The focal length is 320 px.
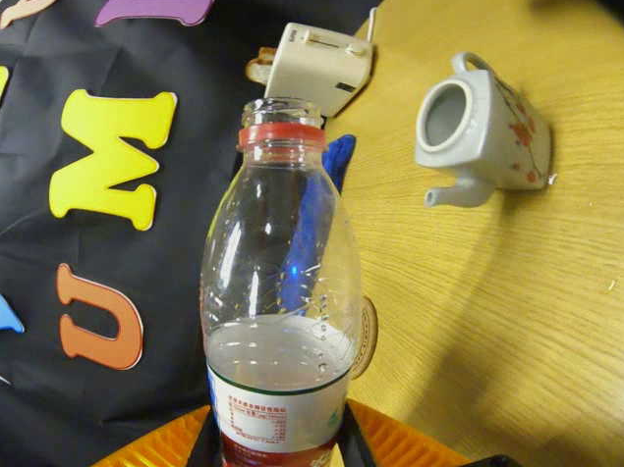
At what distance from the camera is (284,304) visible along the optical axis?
0.094 metres

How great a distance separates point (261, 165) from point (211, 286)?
0.165 ft

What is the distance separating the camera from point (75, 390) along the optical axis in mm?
617

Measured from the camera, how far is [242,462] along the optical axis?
0.095 metres

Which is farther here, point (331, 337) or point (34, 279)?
point (34, 279)

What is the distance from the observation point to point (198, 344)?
2.249ft

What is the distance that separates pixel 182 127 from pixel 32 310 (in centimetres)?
70.5

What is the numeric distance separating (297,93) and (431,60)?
9.84 inches

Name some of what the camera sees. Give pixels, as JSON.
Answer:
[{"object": "table", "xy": [537, 330]}]

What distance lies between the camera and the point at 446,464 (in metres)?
0.071

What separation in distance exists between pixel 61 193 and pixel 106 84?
323mm

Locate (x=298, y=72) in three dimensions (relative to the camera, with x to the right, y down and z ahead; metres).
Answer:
(-0.013, -0.278, 0.416)

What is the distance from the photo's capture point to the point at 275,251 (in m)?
0.095

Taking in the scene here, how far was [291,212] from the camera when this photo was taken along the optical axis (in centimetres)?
10.0

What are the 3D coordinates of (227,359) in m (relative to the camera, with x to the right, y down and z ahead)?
(-0.028, 0.048, 0.095)

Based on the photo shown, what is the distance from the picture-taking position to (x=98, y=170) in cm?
59.1

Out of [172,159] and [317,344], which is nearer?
[317,344]
